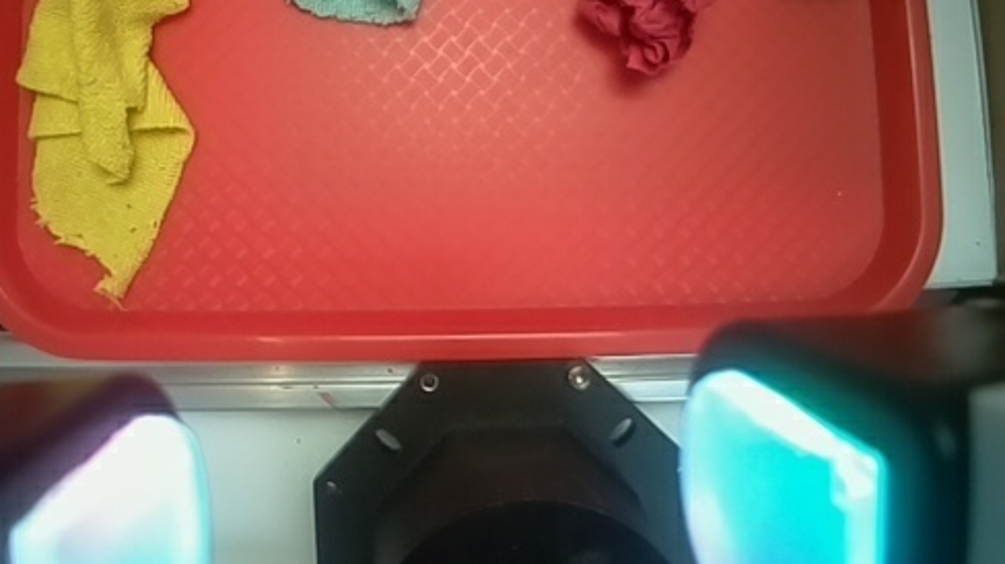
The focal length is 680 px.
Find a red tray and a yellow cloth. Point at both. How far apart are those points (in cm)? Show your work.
Red tray: pixel (480, 276), depth ≈ 28.7 cm
Yellow cloth: pixel (106, 116), depth ≈ 26.3 cm
Offset in the image plane ≈ 16.2 cm
Depth offset = 28.7 - 26.3 = 2.4 cm
Distance = √(offset in the image plane² + depth offset²) = √(16.2² + 2.4²) = 16.4 cm
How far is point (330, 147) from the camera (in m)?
0.289
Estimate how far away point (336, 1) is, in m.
0.288
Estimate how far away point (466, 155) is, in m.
0.290
